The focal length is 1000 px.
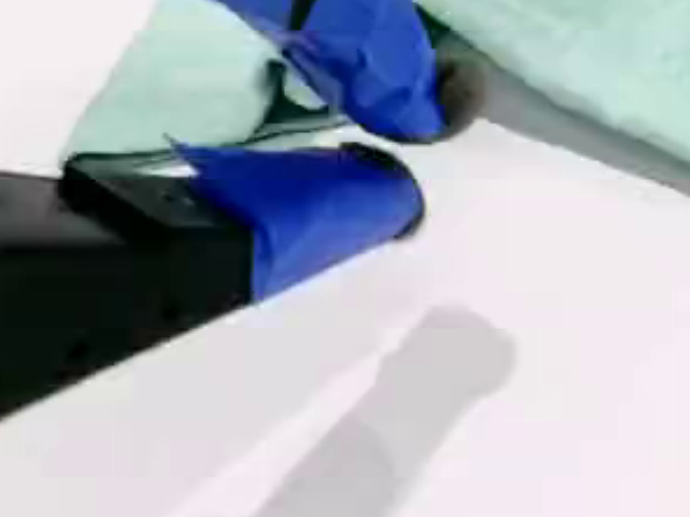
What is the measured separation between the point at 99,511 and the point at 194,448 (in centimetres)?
1.8

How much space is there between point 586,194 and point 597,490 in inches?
2.53

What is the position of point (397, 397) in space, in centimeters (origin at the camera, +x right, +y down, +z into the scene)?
(0.9, 2.4, 16.2)

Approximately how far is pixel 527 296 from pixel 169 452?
69 mm

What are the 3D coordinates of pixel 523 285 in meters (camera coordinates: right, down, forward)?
(0.030, 0.005, 0.165)

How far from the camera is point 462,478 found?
0.472 feet

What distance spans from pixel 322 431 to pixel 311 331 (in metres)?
0.03

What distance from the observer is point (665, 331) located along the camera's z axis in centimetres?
14.2

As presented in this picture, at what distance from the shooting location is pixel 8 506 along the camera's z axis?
0.636 ft

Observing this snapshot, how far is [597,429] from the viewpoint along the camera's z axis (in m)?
0.14

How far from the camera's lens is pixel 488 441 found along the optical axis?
14.6cm

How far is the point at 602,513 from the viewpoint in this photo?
0.420 ft

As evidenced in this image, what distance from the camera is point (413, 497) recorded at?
14.7 cm

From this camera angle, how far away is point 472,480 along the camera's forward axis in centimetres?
14.3

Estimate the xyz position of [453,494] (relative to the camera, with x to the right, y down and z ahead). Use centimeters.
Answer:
(1.6, 3.7, 14.3)

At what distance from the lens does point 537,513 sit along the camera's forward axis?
13.4cm
